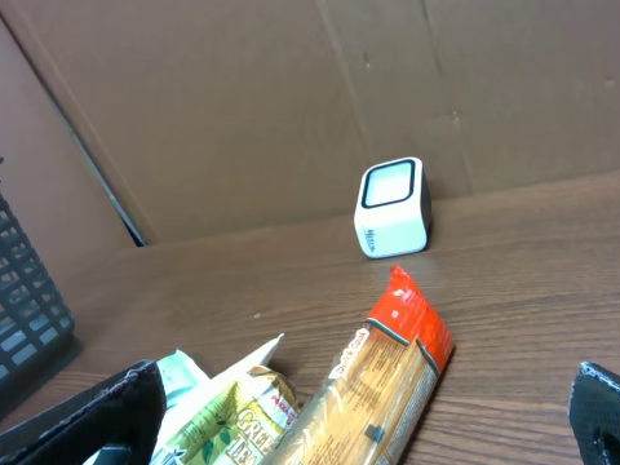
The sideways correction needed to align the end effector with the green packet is 10.7 cm to the left.
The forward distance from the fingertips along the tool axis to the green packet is 15.0 cm.
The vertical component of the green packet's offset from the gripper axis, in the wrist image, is 19.0 cm down.
